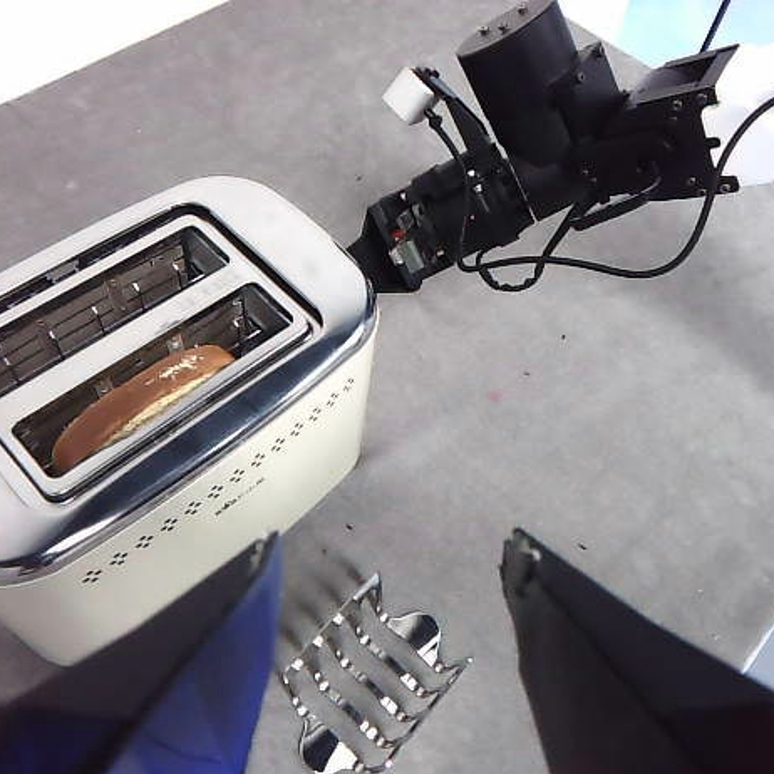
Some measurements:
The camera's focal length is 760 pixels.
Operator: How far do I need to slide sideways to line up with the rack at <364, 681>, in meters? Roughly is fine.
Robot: left 0.02 m
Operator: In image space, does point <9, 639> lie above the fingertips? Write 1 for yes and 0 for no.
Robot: 0
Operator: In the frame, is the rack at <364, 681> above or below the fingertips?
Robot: below
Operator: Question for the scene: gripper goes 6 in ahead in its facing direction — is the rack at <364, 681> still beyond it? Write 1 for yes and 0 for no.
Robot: 1
